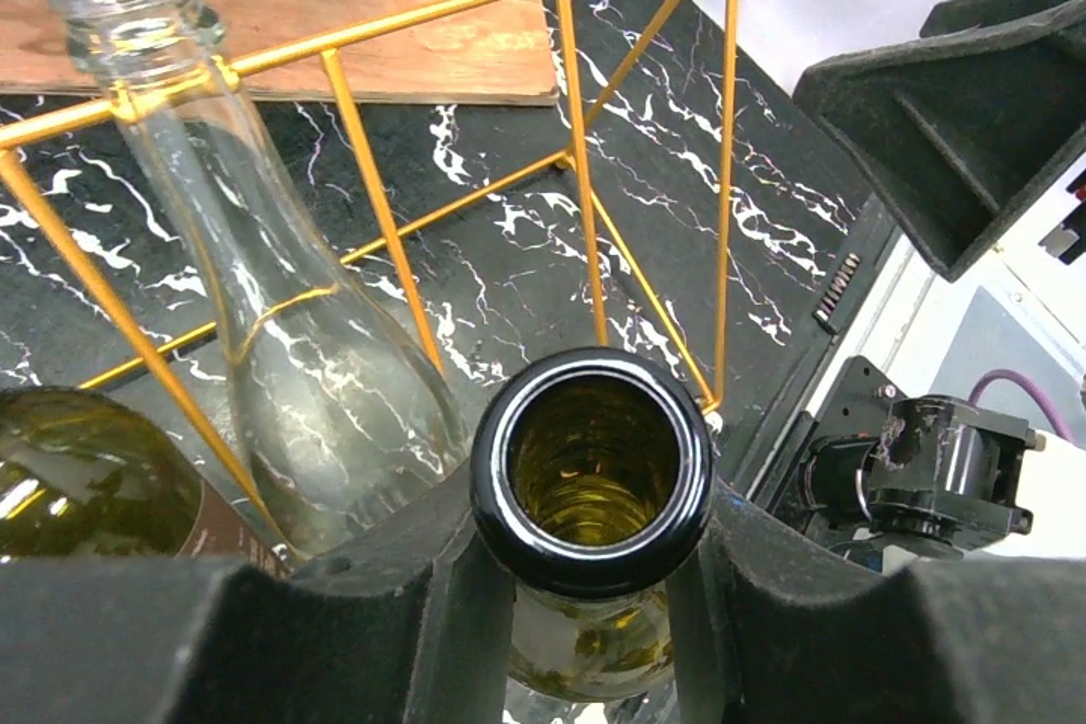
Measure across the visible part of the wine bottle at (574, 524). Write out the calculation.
Physical size: about 3.1 cm
Opposite edges: (477, 524), (703, 524)
Size in the image = 703 - 477 = 226 px
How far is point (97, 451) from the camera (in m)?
0.18
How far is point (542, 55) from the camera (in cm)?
43.7
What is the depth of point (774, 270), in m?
0.50
